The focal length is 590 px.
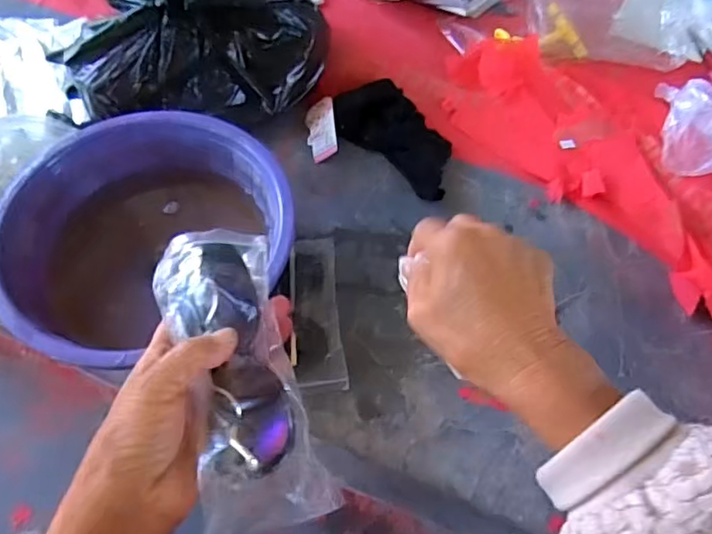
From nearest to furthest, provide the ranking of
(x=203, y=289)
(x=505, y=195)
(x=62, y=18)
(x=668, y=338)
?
(x=203, y=289) < (x=668, y=338) < (x=505, y=195) < (x=62, y=18)

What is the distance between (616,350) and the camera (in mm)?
628

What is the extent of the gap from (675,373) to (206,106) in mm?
638

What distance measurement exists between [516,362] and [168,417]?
0.581ft

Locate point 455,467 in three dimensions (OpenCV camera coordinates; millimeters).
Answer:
(99, 197, 577)

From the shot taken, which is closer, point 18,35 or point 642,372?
point 642,372

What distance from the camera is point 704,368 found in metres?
0.617

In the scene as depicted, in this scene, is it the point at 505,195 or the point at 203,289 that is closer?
the point at 203,289

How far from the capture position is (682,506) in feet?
0.755

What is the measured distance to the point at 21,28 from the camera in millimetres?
913

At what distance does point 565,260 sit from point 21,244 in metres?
0.591

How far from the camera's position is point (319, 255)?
27.07 inches

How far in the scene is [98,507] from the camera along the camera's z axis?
0.925ft

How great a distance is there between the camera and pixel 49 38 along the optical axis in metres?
0.898

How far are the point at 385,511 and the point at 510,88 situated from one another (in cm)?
58.4

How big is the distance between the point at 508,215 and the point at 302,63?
1.076 feet

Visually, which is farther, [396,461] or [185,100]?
[185,100]

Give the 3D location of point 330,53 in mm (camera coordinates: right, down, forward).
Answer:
(-37, -318, 866)

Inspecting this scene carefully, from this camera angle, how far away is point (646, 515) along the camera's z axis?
235mm

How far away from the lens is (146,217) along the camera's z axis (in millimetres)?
668

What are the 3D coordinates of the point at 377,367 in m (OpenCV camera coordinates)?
(0.023, 0.107, 0.629)

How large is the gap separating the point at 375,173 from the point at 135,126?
0.948 feet

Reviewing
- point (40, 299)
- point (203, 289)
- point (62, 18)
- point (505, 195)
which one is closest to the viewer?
point (203, 289)
